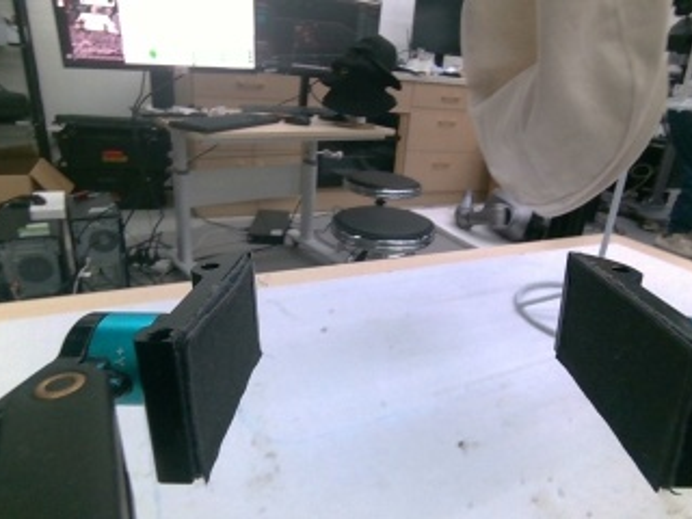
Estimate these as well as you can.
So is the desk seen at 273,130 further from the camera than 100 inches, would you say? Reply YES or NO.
NO
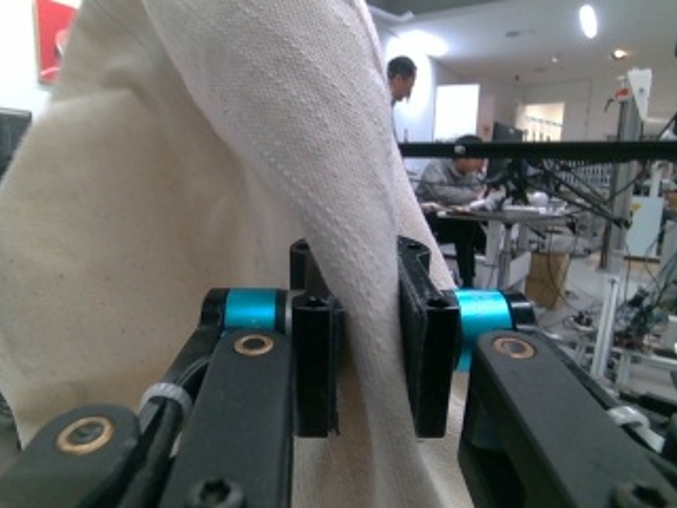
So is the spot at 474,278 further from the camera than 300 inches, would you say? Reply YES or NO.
NO
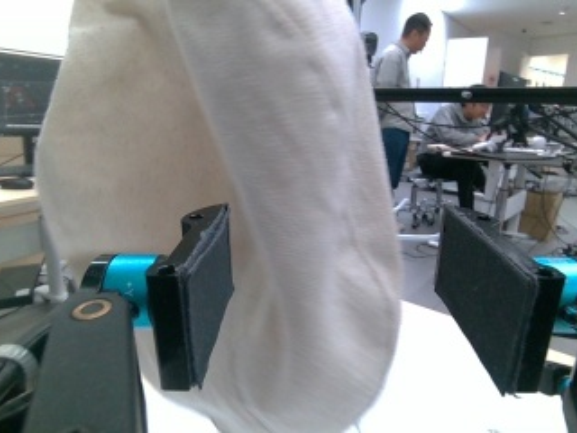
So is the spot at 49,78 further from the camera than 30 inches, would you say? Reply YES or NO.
YES
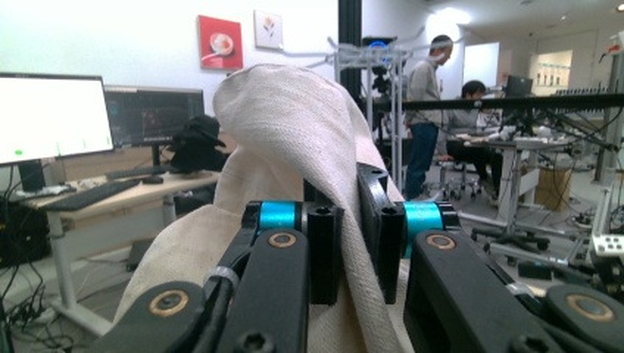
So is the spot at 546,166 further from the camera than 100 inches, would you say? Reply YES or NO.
YES
